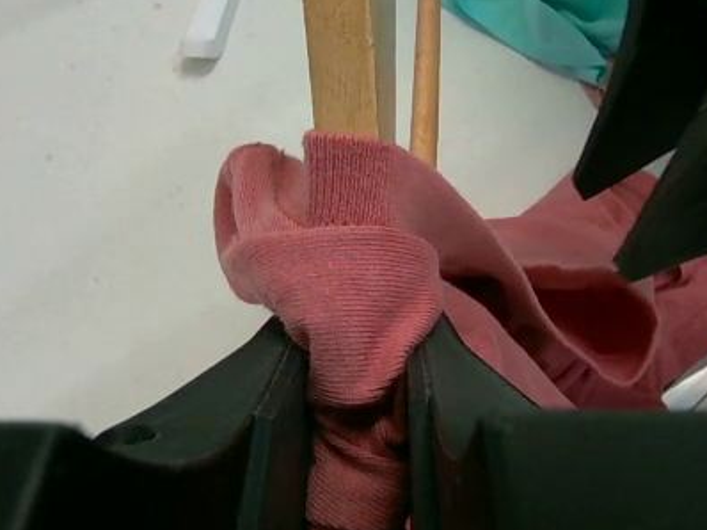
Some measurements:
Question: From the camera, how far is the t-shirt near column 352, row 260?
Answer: Around 11.3 centimetres.

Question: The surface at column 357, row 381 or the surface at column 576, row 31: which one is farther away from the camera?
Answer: I'd go with the surface at column 576, row 31.

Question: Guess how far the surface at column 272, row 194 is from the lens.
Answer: About 12.2 centimetres.

